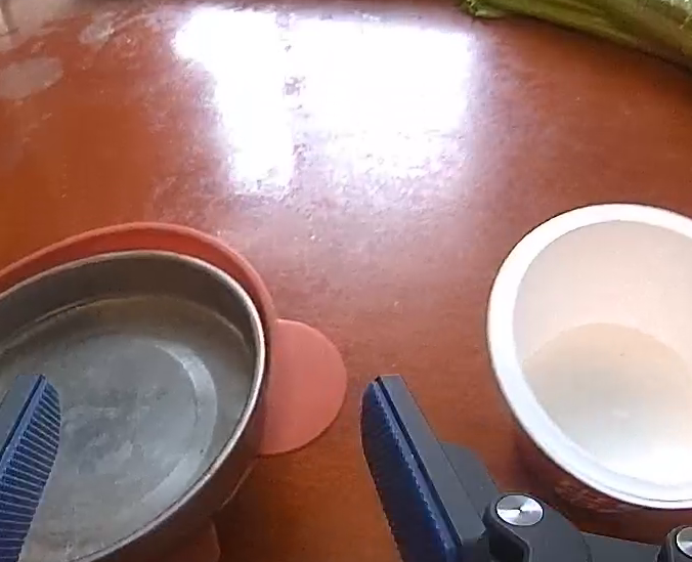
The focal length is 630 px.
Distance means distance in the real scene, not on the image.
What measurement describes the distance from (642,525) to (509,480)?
0.05 m

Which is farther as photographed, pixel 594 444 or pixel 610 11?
pixel 610 11

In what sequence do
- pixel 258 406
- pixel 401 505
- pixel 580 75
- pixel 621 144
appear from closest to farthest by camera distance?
pixel 401 505 < pixel 258 406 < pixel 621 144 < pixel 580 75

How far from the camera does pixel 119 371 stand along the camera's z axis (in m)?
0.21

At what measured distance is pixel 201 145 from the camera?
0.33 m

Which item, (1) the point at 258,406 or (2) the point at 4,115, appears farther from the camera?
(2) the point at 4,115

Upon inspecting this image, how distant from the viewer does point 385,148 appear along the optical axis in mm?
322

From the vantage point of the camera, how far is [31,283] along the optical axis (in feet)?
0.74

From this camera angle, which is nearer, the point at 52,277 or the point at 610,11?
the point at 52,277

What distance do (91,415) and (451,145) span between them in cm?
21.9

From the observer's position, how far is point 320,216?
0.957 ft

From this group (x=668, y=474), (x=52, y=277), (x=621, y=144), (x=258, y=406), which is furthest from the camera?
(x=621, y=144)

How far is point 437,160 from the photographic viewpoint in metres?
0.31

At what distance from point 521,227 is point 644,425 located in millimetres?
107

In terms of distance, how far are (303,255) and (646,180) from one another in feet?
0.59

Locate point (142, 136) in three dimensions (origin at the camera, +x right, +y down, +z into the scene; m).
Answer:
(-0.115, -0.082, 0.342)

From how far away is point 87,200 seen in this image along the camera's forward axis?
0.31 meters

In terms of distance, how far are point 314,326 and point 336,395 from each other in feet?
0.21

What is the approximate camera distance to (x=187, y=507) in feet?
0.47

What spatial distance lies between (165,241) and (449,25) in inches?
10.81

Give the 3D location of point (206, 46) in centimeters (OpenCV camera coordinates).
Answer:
(-9.3, -16.1, 40.7)

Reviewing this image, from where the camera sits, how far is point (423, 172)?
30.8cm

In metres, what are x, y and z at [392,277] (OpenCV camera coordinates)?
(0.020, -0.001, 0.266)
